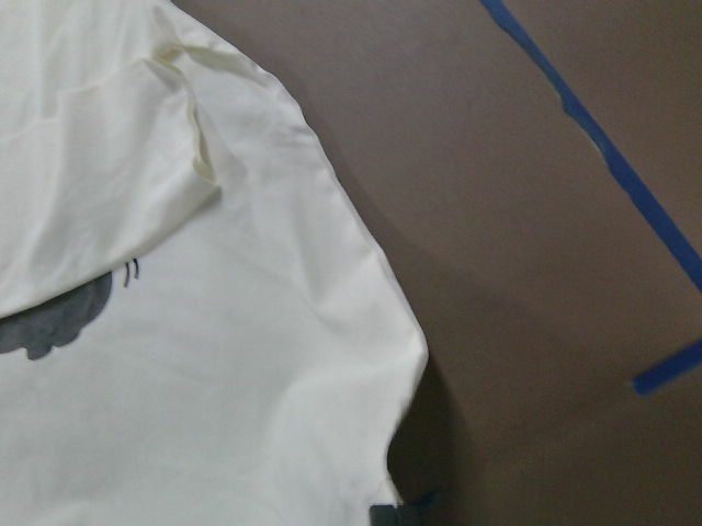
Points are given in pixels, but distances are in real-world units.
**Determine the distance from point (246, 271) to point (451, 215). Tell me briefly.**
Best guess: 13.0 cm.

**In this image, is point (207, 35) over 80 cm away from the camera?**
No.

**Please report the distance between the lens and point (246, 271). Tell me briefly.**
It's about 31.6 cm away.

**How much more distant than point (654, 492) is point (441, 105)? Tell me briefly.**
Around 5.6 cm, I think.

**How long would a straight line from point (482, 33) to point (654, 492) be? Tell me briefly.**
Approximately 27.0 cm.

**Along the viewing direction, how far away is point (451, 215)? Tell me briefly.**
Approximately 29.8 cm.

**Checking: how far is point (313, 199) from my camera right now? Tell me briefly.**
It's 31.5 cm away.

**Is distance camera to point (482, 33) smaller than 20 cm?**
No.

